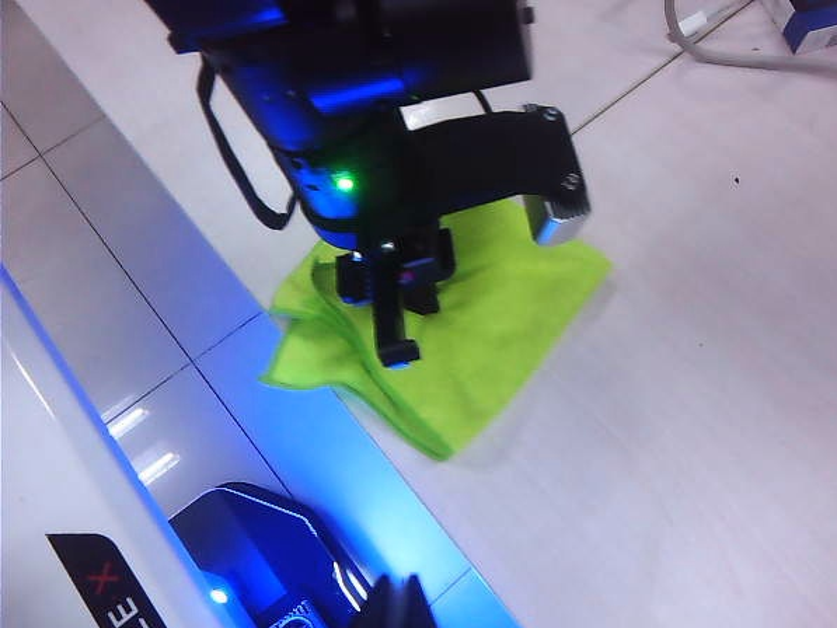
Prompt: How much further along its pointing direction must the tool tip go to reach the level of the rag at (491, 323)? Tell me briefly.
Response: 270 mm or so.

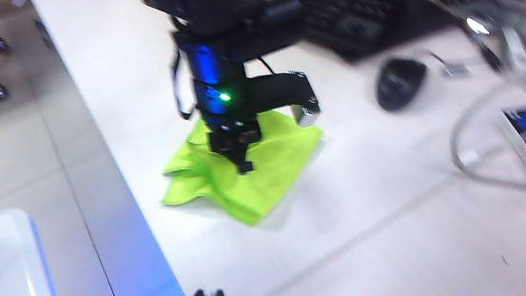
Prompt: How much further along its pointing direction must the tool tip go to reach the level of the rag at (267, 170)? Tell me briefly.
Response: 360 mm or so.

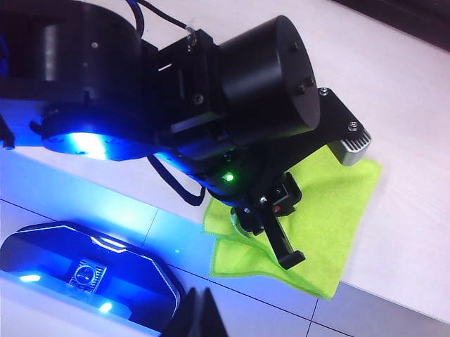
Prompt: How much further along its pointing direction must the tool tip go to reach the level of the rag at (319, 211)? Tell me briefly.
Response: 207 mm or so.

